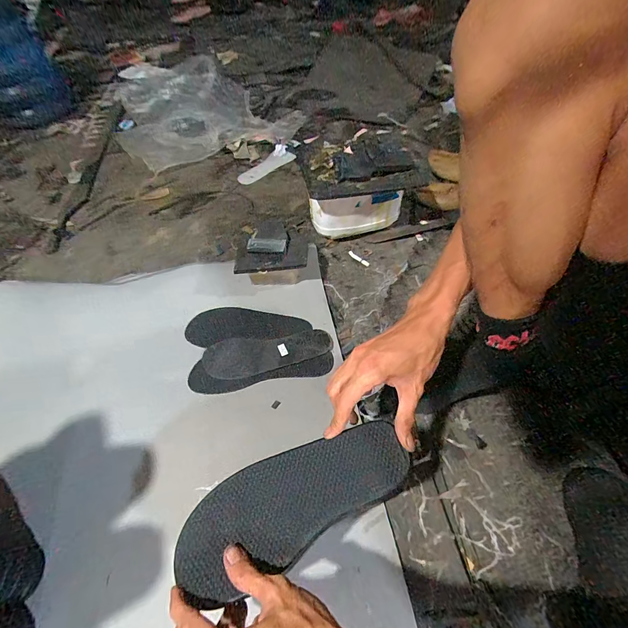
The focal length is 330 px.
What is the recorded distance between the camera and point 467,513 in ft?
1.447

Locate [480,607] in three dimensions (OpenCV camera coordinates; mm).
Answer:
(199, 351, 394)

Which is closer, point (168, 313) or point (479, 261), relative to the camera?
point (479, 261)

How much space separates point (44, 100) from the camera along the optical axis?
0.923 meters

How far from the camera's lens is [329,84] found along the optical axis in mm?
1205

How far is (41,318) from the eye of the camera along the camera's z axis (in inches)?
24.36

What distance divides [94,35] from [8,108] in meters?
0.401

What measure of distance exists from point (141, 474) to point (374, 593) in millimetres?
355

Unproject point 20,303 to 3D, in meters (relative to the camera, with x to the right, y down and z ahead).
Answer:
(-0.549, -0.019, 0.617)

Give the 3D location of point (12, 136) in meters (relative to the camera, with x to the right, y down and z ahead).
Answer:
(-0.953, -0.559, 1.041)

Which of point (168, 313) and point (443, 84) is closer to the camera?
point (168, 313)

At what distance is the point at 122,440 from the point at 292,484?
325 mm

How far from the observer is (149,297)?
66.7 cm

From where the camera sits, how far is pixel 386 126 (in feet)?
3.397

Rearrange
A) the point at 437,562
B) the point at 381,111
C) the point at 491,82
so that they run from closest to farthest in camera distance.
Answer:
the point at 491,82
the point at 437,562
the point at 381,111

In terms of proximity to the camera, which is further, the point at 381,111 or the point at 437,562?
the point at 381,111

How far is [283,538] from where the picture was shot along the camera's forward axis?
32.8 centimetres

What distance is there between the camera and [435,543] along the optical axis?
41.4 cm

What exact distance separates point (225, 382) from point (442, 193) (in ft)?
2.069

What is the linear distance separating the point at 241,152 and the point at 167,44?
51.6cm

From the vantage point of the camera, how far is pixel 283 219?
79.7 cm

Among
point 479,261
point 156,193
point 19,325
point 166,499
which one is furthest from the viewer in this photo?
point 156,193

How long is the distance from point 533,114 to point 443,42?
1.168 metres
